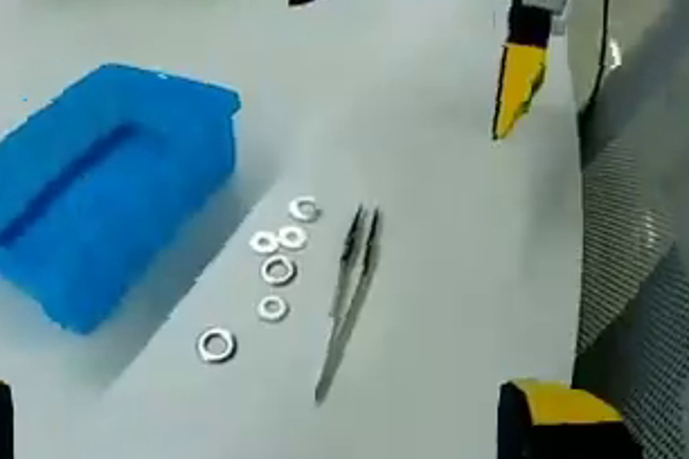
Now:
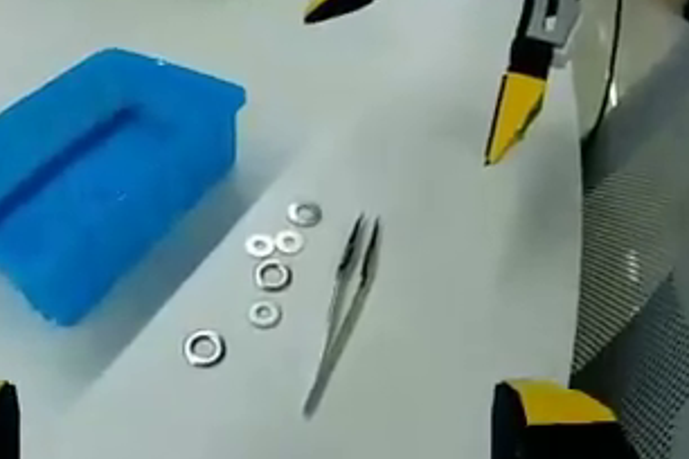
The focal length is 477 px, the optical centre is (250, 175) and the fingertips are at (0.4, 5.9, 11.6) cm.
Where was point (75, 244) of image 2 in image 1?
[82, 255]
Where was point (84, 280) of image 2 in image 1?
[96, 289]
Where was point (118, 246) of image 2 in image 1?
[125, 254]
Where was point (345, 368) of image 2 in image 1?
[352, 356]
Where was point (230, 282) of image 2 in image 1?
[238, 280]
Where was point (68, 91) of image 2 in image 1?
[68, 111]
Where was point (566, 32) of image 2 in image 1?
out of view
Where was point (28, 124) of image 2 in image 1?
[31, 147]
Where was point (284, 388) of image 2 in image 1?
[294, 380]
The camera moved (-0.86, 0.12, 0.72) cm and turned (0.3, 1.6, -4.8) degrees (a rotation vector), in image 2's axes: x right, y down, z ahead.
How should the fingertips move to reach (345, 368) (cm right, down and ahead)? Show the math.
In image 1: (352, 356)
Lens distortion: noticeable, but triangulation still works here
With the camera's turn undone = (352, 356) rotated by (-0.3, -1.6, 4.8) degrees = (323, 365)
Shift in x = 323 - 345 = -22 px
Pixels from centre = 323 - 250 = 73 px
Depth = (focal length · move right - pixels from centre · move ahead) / shift = (477 · (-0.86) - 73 · 0.72) / (-22) = (-410.22 - 52.56) / (-22) = -462.78 / (-22) = 21.0 cm
Right of the camera ≈ 4.5 cm
Down from the camera ≈ 9.2 cm
Offset = (right, down, depth) - fingertips = (4.5, 9.2, 21.0) - (0.4, 5.9, 11.6) = (4.1, 3.3, 9.4) cm
Between the fingers? no
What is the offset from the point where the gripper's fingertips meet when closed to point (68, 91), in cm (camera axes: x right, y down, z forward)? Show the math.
In image 1: (68, 111)
Lens distortion: small
With the camera's turn undone = (68, 111) rotated by (-0.3, -1.6, 4.8) degrees = (59, 97)
Shift in x = 59 - 68 = -9 px, too small to triangulate
Depth ≈ 30.5 cm
Right of the camera ≈ -12.4 cm
Down from the camera ≈ -5.7 cm
Offset = (right, down, depth) - fingertips = (-12.4, -5.7, 30.5) - (0.4, 5.9, 11.6) = (-12.8, -11.6, 18.9) cm
Between the fingers? no
